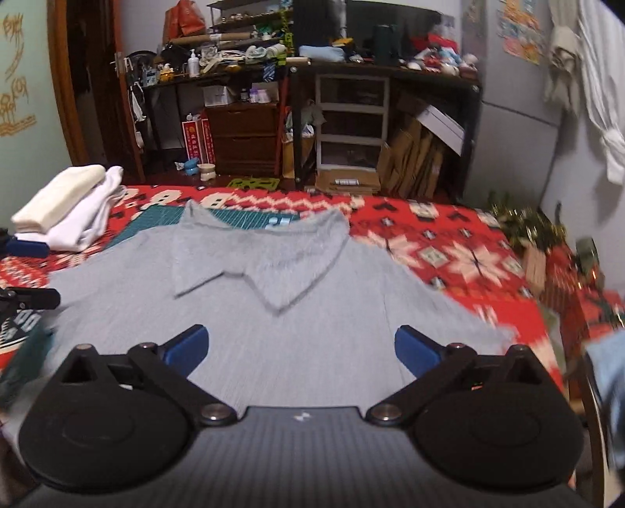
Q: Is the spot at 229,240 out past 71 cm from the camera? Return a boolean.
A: False
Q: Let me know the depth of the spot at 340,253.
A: Estimated at 36.6 cm.
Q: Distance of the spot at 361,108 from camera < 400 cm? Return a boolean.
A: True
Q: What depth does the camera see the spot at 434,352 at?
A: Close to 8.8 cm.
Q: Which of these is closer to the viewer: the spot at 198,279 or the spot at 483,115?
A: The spot at 198,279 is the nearer one.
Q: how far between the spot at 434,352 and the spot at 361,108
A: It comes to 182.3 cm.
